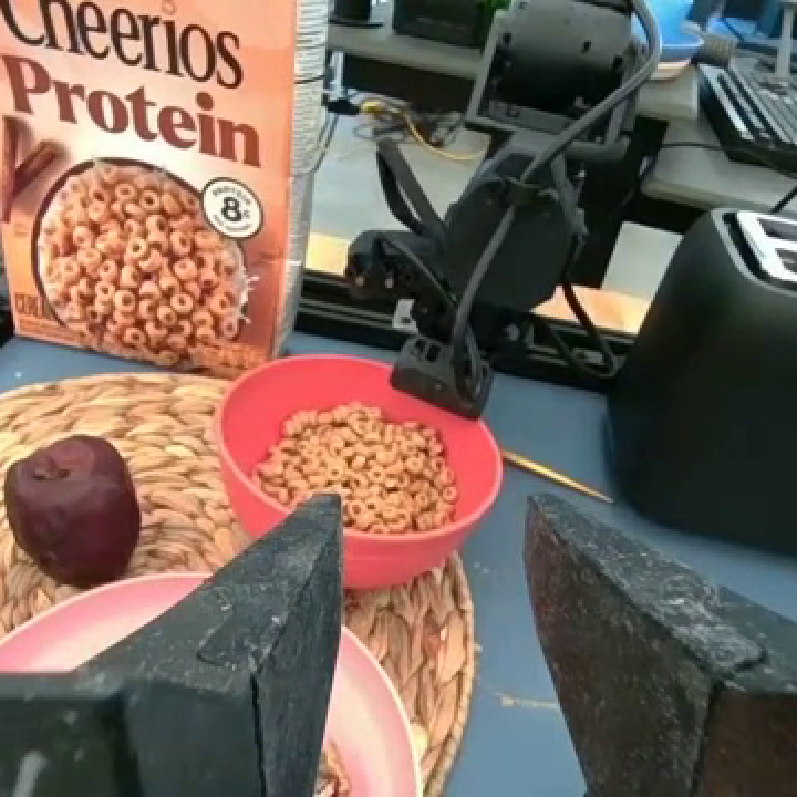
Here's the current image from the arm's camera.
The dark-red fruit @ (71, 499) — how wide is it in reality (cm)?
5.6
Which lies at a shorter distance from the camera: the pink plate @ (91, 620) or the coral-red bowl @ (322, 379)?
pink plate
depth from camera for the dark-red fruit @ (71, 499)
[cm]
32.4
